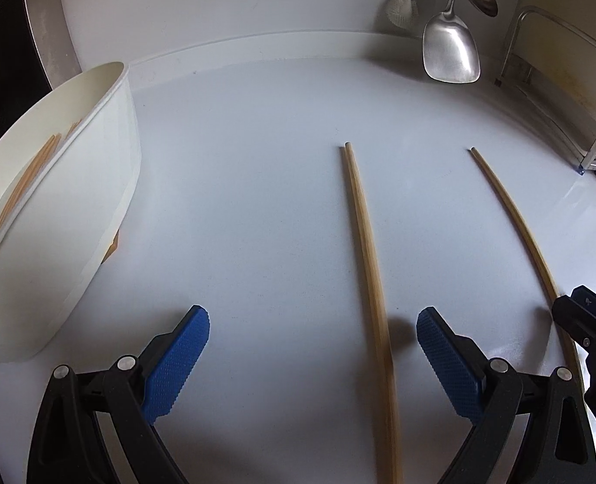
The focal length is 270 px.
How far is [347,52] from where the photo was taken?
291mm

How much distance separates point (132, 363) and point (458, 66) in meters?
0.389

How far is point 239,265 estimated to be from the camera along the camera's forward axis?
0.444ft

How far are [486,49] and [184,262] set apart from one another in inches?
19.58

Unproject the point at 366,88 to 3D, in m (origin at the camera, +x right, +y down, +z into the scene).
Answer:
(0.071, -0.163, 0.241)

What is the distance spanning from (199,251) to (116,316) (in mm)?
64

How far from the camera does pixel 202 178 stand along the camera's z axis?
173mm

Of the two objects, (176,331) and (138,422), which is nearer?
(138,422)

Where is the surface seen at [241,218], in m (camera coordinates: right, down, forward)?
(-0.033, -0.013, 0.152)

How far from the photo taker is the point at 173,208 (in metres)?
0.159

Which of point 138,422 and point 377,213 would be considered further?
point 377,213

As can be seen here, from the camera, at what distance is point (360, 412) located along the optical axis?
0.308 ft

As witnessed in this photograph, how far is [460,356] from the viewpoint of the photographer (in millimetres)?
68

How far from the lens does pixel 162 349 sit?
0.078 meters

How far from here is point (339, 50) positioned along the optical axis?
288 millimetres

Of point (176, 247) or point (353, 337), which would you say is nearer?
point (353, 337)

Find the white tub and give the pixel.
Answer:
(74, 204)

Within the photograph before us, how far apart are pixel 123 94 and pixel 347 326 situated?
18.4cm
